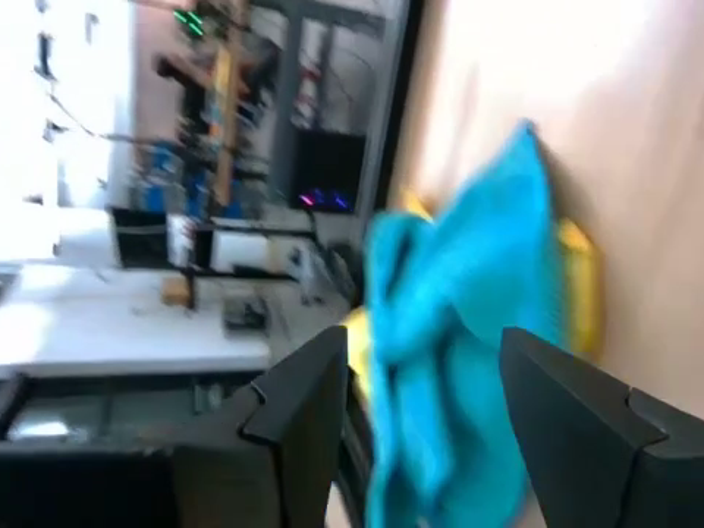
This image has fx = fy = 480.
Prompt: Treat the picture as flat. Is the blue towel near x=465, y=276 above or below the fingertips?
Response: The blue towel near x=465, y=276 appears above the fingertips in the picture.

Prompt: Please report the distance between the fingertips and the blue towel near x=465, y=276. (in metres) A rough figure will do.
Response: Estimated at 0.11 m.

